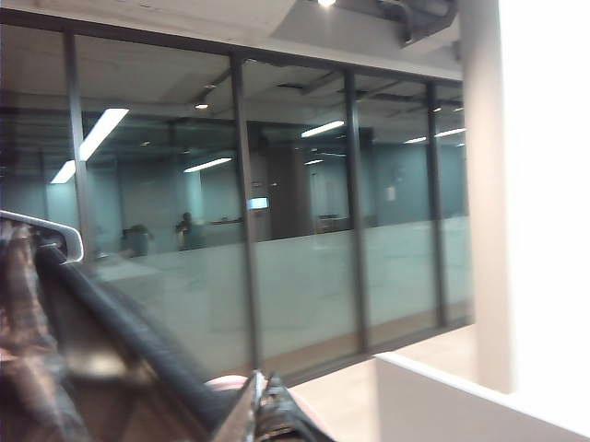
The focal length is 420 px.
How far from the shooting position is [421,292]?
406.8cm

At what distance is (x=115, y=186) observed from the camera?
278.4 centimetres

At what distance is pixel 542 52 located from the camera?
1729 millimetres

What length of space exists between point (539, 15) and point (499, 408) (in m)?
1.700

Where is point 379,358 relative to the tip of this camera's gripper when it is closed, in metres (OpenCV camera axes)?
(0.173, 0.252, 0.778)

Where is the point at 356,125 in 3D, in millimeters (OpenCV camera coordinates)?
(490, -826, 3677)

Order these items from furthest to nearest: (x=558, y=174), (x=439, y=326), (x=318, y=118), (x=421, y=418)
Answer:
(x=439, y=326) > (x=318, y=118) > (x=558, y=174) > (x=421, y=418)

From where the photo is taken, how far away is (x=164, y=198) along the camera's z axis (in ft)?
9.663

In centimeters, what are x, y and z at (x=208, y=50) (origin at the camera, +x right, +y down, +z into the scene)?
(-61.8, -114.5, 284.1)

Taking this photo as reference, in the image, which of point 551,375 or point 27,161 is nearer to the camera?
point 551,375

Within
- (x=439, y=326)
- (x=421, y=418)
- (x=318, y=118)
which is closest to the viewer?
(x=421, y=418)

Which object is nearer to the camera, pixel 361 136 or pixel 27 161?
pixel 27 161

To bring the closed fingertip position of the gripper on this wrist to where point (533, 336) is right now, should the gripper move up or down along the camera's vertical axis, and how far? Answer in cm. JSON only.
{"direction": "down", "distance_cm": 46.6}

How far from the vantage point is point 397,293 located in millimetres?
3912

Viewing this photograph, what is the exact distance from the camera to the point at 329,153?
141.80 inches

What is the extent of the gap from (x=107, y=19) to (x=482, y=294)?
2614 mm

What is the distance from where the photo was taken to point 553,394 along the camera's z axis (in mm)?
1806

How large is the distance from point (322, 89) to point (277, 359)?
2.248 m

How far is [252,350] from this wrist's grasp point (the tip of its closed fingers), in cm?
324.1

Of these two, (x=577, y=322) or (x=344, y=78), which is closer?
(x=577, y=322)

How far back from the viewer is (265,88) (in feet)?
10.840

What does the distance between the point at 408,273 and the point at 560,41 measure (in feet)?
8.525

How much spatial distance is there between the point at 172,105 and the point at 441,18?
7.251ft

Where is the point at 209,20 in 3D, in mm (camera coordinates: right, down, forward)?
(-558, -1227, 2594)

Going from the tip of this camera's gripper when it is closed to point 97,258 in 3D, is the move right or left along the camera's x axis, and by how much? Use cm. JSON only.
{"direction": "left", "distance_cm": 128.1}

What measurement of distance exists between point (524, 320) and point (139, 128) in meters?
2.558

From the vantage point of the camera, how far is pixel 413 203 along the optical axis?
159.19 inches
